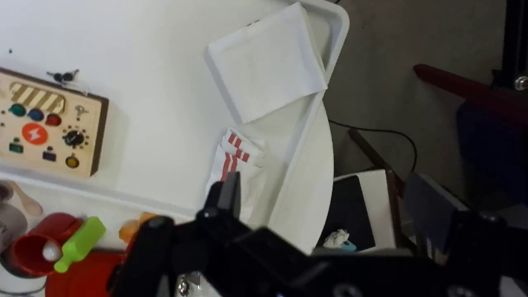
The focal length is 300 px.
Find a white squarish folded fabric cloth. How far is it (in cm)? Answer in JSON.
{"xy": [268, 66], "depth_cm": 51.2}
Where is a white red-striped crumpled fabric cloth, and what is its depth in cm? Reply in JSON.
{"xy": [251, 173], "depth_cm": 55.9}
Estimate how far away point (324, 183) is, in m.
0.603
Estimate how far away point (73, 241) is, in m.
0.545
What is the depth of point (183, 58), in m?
0.511
